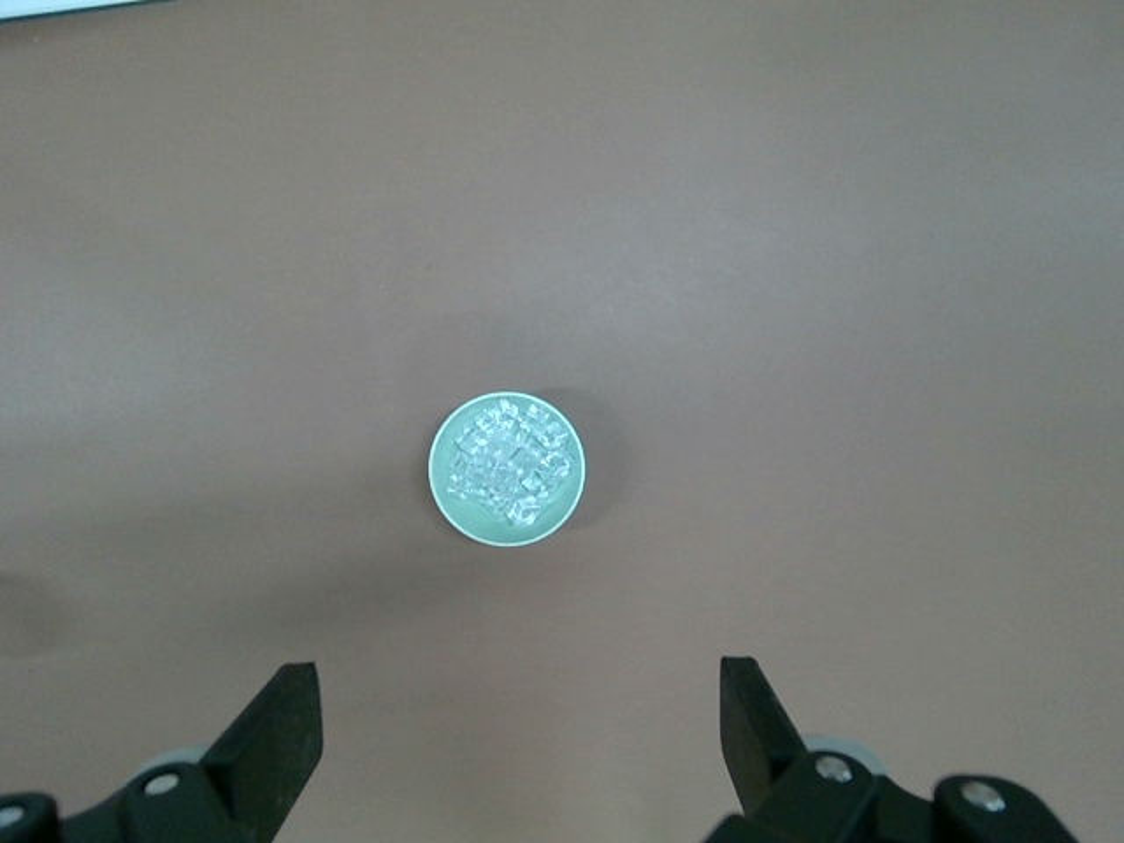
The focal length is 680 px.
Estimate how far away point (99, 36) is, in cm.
59.4
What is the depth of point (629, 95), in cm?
60.6
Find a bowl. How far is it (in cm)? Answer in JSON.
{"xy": [466, 517], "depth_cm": 60.5}
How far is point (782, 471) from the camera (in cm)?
64.0
